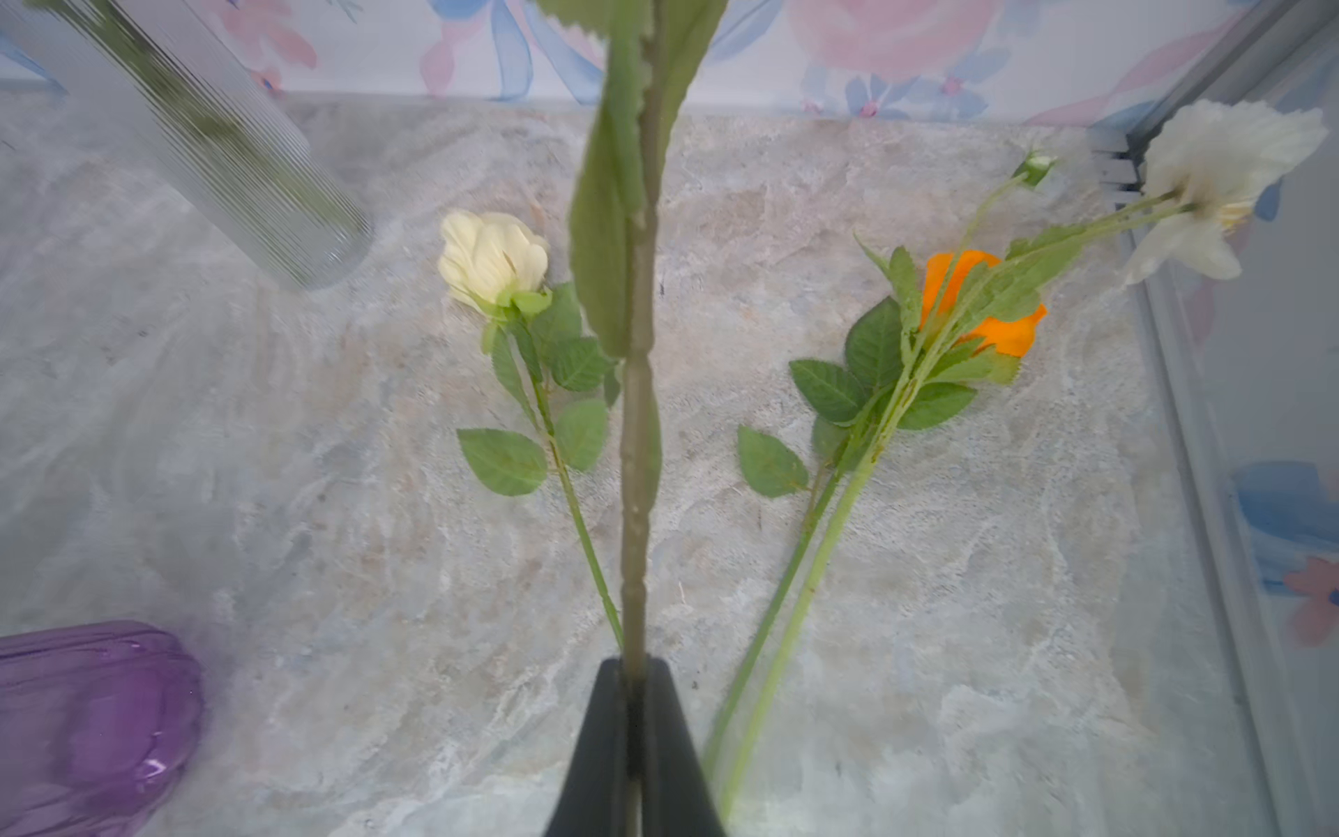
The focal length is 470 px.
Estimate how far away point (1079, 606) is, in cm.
25.3
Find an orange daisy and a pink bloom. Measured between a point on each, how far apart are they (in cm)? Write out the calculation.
Orange daisy: at (1011, 338), depth: about 26.7 cm
Pink bloom: at (899, 39), depth: about 34.3 cm
Gap in the image plane: about 21.8 cm
Depth gap = 34.3 - 26.7 = 7.6 cm
Total distance = sqrt(gap in the image plane^2 + depth gap^2) = sqrt(21.8^2 + 7.6^2) = 23.1 cm
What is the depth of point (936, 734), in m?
0.239
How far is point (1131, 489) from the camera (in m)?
0.271
